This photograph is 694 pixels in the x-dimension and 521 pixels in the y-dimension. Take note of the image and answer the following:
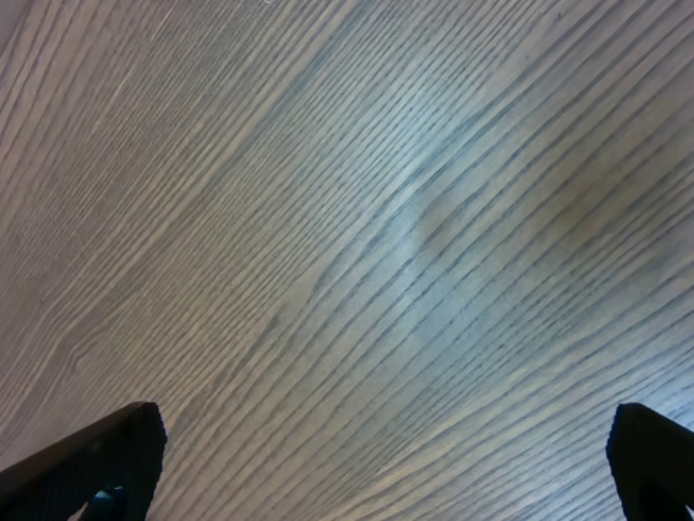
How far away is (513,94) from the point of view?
0.23 m

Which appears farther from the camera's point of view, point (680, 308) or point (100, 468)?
point (680, 308)

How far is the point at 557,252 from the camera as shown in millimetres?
241

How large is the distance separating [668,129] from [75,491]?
0.26 m

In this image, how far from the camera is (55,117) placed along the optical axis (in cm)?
32.7

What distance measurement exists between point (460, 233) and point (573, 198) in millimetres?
61

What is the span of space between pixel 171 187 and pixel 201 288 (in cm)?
6.8

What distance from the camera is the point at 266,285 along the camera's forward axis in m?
0.30

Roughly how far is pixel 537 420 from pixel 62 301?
0.34m

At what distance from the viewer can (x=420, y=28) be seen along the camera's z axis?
24.1 centimetres

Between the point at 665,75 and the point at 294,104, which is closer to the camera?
the point at 665,75

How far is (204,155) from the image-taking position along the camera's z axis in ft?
0.98

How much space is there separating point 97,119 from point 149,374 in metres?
0.18

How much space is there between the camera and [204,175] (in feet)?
0.98

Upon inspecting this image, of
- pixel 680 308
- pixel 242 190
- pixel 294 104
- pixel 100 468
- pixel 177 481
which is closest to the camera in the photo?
pixel 100 468

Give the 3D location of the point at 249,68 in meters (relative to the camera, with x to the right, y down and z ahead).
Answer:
(-0.056, -0.112, 0.276)

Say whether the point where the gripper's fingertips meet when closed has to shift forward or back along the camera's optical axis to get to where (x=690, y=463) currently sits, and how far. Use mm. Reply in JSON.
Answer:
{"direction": "back", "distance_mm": 28}

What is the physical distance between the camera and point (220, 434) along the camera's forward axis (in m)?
0.34

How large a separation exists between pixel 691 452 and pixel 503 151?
195 millimetres

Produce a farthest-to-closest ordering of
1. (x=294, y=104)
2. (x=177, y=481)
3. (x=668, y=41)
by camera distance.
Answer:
(x=177, y=481) > (x=294, y=104) > (x=668, y=41)

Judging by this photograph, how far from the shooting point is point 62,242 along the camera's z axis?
348mm

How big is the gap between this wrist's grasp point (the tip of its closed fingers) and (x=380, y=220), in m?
0.18

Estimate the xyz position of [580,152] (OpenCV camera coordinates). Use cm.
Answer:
(11.8, -5.4, 22.8)

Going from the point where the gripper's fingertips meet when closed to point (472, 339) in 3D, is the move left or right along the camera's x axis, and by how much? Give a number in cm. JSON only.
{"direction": "right", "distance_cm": 6.6}

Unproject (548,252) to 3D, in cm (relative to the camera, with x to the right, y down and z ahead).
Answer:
(10.8, -0.4, 24.3)

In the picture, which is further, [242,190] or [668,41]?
[242,190]

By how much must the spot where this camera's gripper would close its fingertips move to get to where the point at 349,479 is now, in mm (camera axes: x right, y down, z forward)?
(-5, 111, 217)
